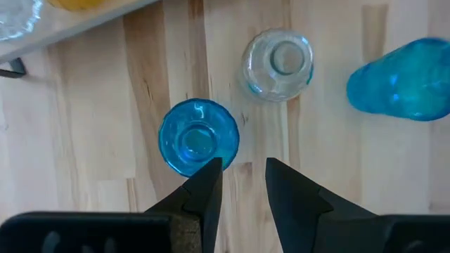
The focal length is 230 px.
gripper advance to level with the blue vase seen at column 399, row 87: 9.6 centimeters.
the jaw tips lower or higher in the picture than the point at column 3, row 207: Higher.
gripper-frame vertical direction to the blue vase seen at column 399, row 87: Up.
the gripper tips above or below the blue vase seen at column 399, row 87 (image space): Below.
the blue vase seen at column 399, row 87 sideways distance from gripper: Right 13.6 centimeters.
